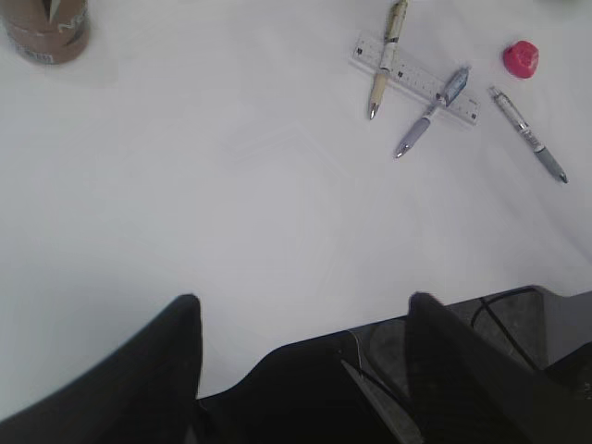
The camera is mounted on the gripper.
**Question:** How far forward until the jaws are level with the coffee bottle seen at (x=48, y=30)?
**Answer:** Still 22.1 centimeters.

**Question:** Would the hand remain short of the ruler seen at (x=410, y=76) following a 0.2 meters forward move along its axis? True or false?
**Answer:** True.

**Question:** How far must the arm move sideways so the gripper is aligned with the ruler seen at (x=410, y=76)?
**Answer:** 11.8 centimeters to the right.

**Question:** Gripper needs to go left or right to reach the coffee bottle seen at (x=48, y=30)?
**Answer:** It's left for the coffee bottle seen at (x=48, y=30).

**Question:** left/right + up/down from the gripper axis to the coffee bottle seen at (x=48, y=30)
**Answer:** Shift 16.7 centimeters to the left and 7.3 centimeters up.

